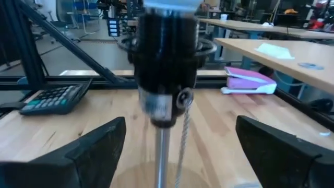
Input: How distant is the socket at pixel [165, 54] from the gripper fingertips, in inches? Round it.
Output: 2 in
